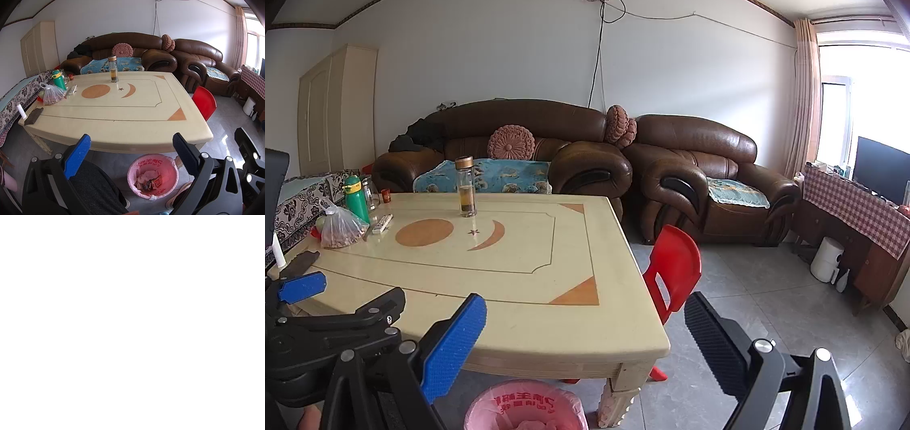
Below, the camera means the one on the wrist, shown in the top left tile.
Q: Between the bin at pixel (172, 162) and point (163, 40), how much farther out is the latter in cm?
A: Approximately 115.3 cm.
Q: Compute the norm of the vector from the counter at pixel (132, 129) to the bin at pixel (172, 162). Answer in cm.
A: Approximately 30.0 cm.
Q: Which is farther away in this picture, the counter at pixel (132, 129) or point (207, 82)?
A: Point (207, 82).
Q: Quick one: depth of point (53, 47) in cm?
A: Approximately 177.7 cm.
